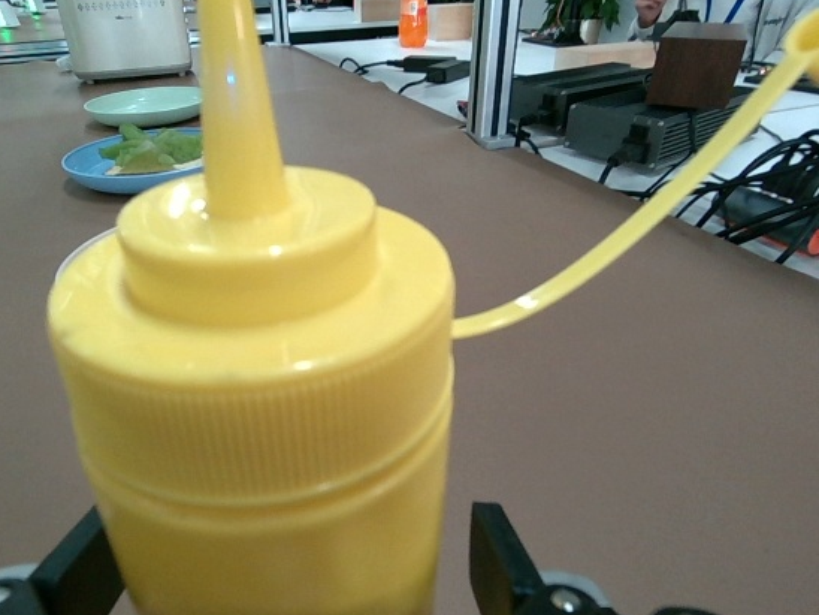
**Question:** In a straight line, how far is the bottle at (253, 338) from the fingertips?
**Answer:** Something like 10.8 cm.

